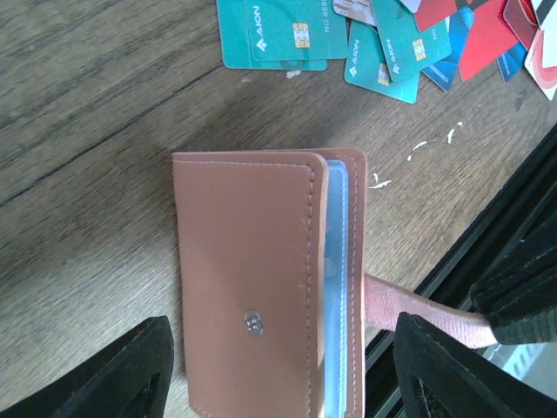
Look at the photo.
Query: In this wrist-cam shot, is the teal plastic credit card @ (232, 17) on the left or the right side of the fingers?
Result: Pretty sure it's left.
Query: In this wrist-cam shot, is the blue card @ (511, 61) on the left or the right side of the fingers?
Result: Pretty sure it's right.
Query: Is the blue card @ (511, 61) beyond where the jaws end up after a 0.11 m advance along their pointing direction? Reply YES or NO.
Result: YES
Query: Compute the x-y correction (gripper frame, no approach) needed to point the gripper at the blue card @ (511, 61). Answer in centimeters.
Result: To line the gripper up with the blue card @ (511, 61) in its own frame, it should move 16.3 cm right and 6.8 cm up.
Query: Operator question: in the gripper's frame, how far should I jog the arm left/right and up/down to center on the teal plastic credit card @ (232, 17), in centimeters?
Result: Move the gripper 2.2 cm left and 8.6 cm up.
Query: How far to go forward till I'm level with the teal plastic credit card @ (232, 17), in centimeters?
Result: Estimated 9.3 cm.
